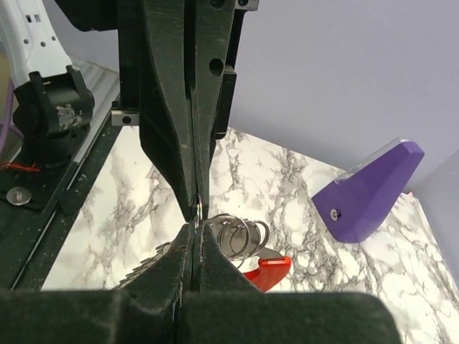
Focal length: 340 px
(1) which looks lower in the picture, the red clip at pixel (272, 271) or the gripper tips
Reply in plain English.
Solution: The red clip at pixel (272, 271) is lower in the picture.
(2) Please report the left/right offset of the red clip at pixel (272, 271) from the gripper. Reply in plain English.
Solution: 4cm to the right.
